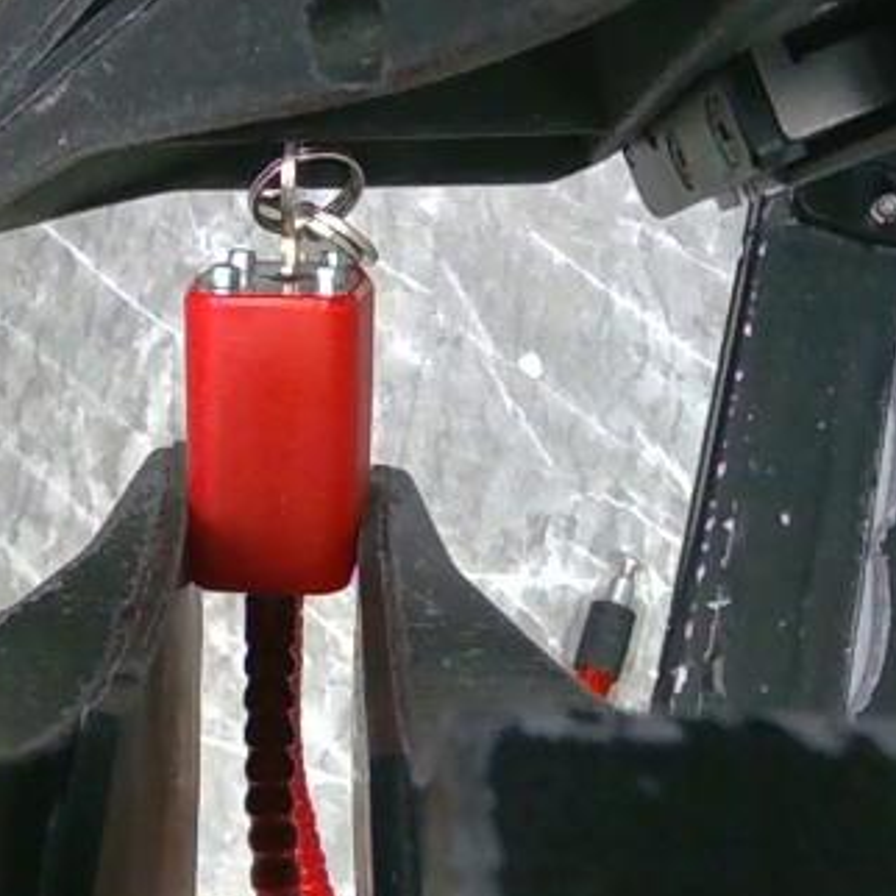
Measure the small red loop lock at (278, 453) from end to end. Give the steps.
True size: about 3.2 cm
Edge pixels: (278, 265), (278, 594)
Size in pixels = 594 - 265 = 329 px
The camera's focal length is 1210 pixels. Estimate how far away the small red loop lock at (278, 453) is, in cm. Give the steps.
Depth = focal length * true size / size in pixels = 1210 * 3.2 / 329 = 11.8 cm
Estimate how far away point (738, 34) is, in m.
0.090
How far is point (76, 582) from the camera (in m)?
0.100
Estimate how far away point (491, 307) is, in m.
0.488
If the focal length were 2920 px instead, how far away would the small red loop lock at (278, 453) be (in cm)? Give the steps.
Depth = focal length * true size / size in pixels = 2920 * 3.2 / 329 = 28.4 cm
